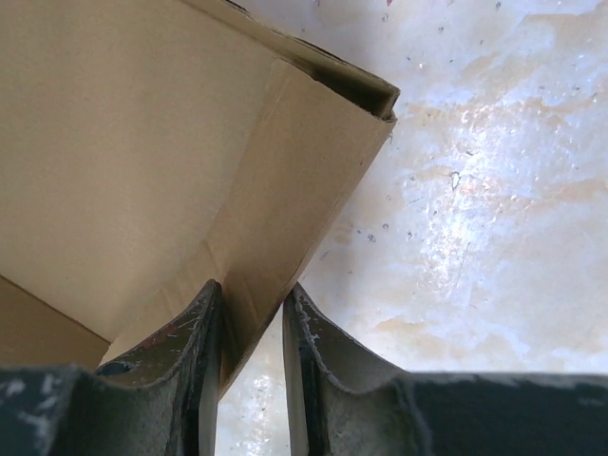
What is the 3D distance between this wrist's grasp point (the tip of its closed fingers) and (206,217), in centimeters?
4.8

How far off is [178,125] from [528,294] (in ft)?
0.521

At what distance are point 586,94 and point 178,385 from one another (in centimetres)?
15.7

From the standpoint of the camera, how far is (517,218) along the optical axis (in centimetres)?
16.4

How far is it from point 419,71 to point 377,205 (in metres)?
0.052

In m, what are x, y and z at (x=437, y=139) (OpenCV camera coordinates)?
(0.049, -0.033, 0.158)

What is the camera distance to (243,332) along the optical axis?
14.0 cm

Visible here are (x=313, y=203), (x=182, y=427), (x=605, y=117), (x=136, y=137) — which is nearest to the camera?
(x=182, y=427)

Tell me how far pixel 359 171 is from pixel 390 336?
0.330 feet

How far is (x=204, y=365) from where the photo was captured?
3.45 inches

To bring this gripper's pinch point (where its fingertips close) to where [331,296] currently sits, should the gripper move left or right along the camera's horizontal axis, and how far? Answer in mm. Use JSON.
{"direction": "right", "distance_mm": 30}

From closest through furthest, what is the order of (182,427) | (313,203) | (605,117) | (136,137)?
(182,427), (313,203), (605,117), (136,137)

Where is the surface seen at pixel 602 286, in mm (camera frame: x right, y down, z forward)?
(114, 22, 167)

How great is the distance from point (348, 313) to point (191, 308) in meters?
0.097

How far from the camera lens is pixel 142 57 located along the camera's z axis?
160 millimetres

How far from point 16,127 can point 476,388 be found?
219 millimetres

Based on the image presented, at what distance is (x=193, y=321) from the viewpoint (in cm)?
9.9

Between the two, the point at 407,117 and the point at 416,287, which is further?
the point at 416,287

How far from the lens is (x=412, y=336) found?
18.9 cm

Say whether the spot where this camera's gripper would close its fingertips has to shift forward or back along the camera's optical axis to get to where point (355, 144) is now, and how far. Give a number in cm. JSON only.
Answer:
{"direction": "back", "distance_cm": 3.0}

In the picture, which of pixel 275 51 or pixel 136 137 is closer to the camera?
pixel 275 51

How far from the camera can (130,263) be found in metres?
0.195

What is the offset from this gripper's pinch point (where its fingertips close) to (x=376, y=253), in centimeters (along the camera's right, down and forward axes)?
(4.8, -1.1, 3.0)

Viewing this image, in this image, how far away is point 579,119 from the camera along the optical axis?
0.488 feet

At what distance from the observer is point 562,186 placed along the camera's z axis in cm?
15.7

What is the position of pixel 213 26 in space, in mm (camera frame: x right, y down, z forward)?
(-34, -76, 152)

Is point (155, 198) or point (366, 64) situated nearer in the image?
point (366, 64)
